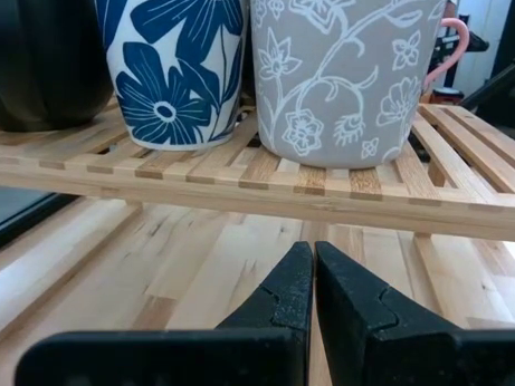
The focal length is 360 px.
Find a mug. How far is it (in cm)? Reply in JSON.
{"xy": [172, 30], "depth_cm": 18.3}
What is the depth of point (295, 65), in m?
0.178
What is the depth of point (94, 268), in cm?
39.6
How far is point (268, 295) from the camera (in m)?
0.071
